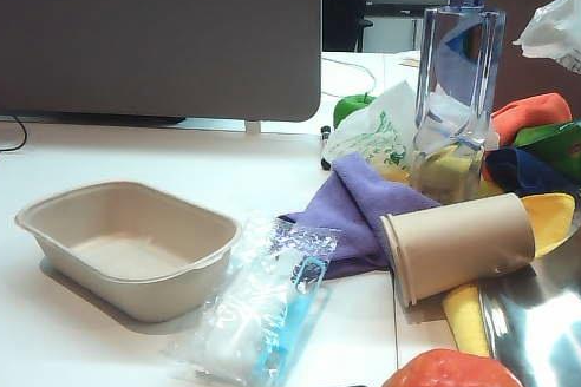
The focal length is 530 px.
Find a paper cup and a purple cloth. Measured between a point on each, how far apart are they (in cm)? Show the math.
Paper cup: pixel (443, 248), depth ≈ 36.8 cm
Purple cloth: pixel (348, 204), depth ≈ 47.2 cm
Offset in the image plane ≈ 7.2 cm
Depth offset = 47.2 − 36.8 = 10.4 cm
Straight-line distance = √(offset in the image plane² + depth offset²) = √(7.2² + 10.4²) = 12.6 cm
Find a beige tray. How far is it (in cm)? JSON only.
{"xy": [147, 250], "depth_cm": 47.1}
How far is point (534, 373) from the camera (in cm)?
30.7
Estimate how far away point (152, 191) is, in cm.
47.1
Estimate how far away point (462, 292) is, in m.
0.385
